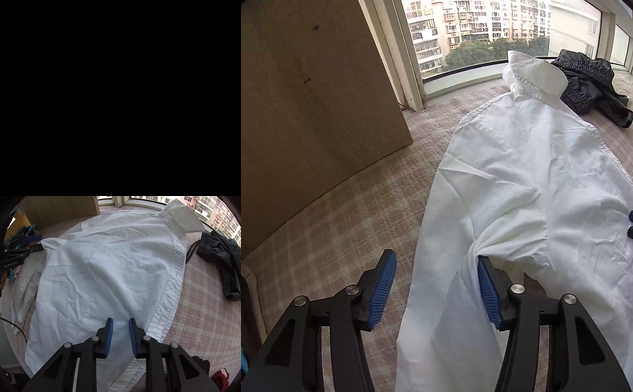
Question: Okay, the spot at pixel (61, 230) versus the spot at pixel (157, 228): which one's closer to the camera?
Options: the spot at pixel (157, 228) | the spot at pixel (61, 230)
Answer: the spot at pixel (157, 228)

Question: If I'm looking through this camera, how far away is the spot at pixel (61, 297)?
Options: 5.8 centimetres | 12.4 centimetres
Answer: 12.4 centimetres

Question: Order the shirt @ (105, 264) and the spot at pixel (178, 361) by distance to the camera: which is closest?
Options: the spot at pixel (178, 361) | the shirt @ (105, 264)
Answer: the spot at pixel (178, 361)

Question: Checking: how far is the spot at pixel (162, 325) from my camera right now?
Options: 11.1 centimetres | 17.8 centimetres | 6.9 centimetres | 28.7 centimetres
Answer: 11.1 centimetres

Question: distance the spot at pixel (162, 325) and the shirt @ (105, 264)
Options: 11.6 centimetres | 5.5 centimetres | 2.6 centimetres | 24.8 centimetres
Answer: 11.6 centimetres

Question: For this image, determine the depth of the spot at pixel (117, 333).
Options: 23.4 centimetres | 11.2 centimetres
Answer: 11.2 centimetres

